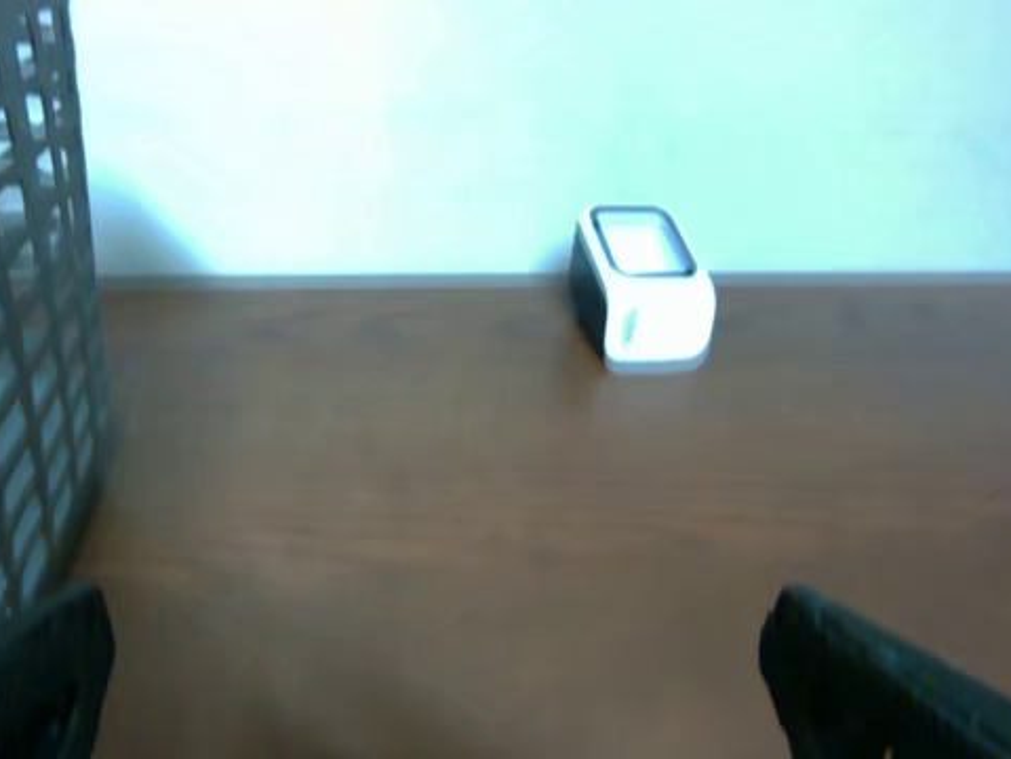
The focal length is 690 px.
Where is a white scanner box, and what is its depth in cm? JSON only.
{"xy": [641, 287], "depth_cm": 51.0}
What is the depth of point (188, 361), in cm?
50.3
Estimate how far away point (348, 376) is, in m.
0.499
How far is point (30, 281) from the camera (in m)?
0.266
